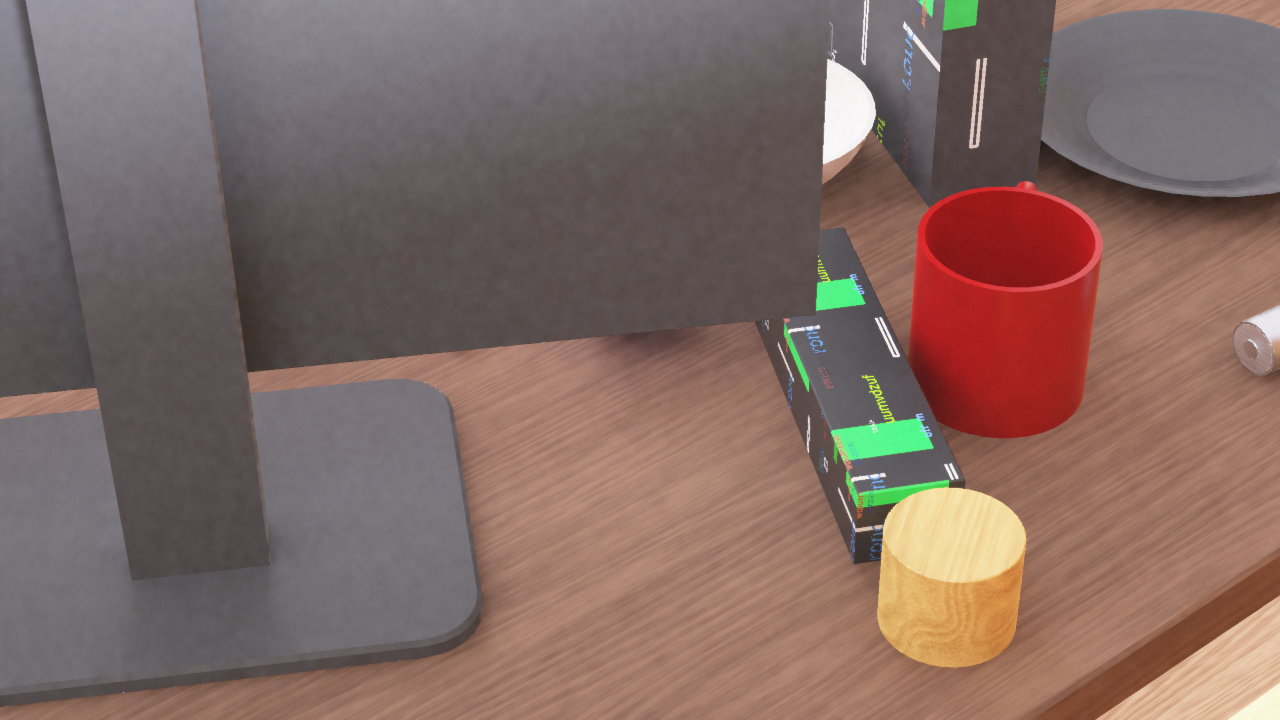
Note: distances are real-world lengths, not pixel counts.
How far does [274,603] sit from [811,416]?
0.239m

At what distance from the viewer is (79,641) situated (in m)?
0.949

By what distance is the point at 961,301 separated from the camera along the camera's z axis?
102.3 cm

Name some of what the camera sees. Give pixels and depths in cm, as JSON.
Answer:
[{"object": "box", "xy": [857, 401], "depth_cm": 101.8}, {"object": "cylinder", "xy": [950, 576], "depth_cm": 92.2}]

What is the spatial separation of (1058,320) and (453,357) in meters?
0.273

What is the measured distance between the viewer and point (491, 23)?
87.9 centimetres

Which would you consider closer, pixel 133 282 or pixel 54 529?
pixel 133 282

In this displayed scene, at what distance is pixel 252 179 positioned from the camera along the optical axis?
903 millimetres

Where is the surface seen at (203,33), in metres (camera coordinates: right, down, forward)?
(-0.154, -0.115, 0.863)

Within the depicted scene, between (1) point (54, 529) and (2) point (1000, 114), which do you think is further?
(2) point (1000, 114)

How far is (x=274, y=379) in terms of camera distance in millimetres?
1095

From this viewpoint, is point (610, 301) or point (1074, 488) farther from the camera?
point (1074, 488)

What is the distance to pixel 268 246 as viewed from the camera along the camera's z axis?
922 millimetres

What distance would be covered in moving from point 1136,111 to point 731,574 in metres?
0.408

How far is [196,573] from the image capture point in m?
0.979

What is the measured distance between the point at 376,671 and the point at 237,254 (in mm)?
170

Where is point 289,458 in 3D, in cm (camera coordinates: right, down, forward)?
(-14.9, 4.2, 103.6)

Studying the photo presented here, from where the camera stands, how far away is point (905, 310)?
1.132 metres
